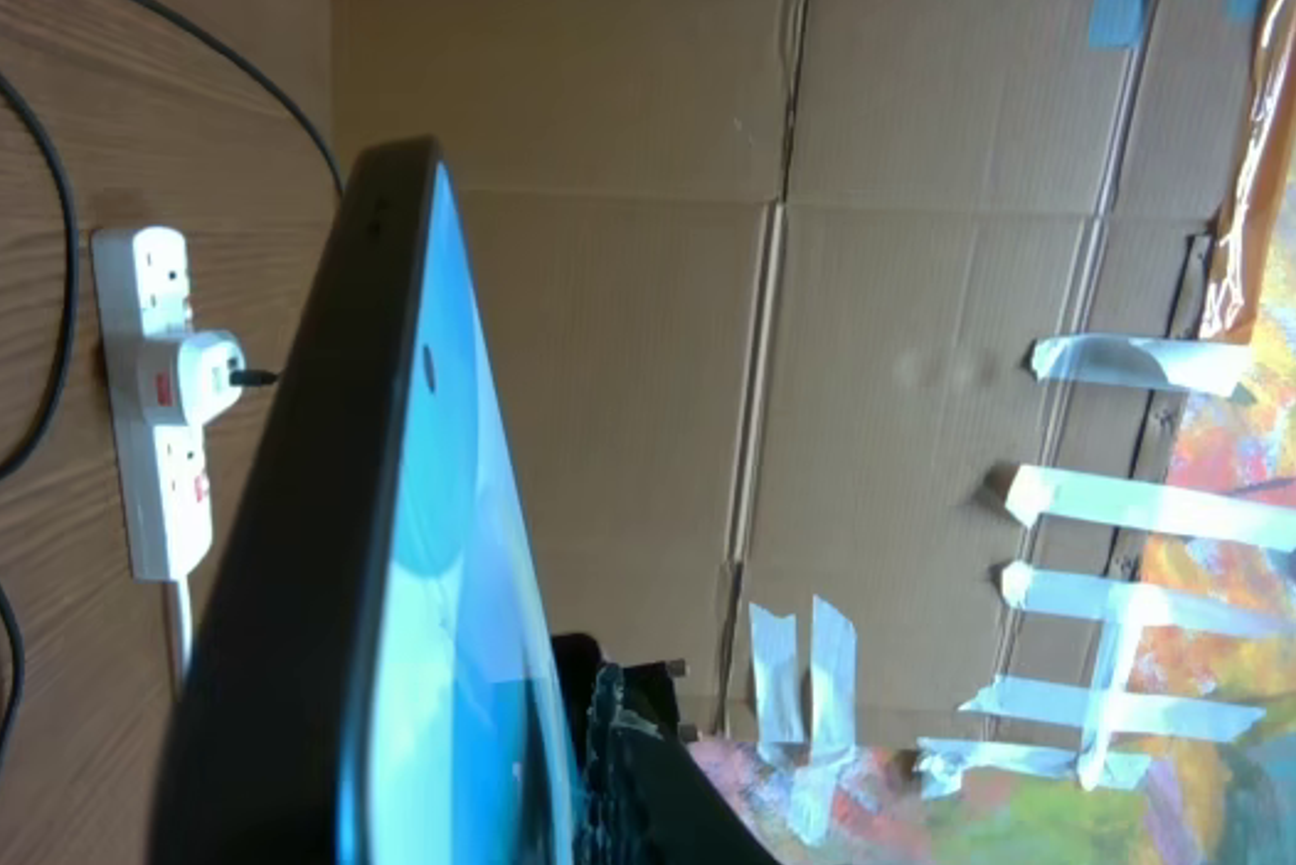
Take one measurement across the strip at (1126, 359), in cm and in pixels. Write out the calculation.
Physical size ≈ 20.0 cm
Edge pixels: (1034, 351), (1245, 371)
Size in pixels = √((1245 − 1034)² + (371 − 351)²) = 212 px
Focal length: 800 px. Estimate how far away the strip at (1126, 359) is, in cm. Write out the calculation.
Depth = focal length × physical size / size in pixels = 800 × 20.0 / 212 = 75.5 cm
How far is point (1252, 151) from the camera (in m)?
0.73
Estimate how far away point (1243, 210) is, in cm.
74.2
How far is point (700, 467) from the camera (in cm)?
85.4
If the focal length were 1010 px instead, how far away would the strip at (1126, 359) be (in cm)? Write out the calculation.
Depth = focal length × physical size / size in pixels = 1010 × 20.0 / 212 = 95.3 cm
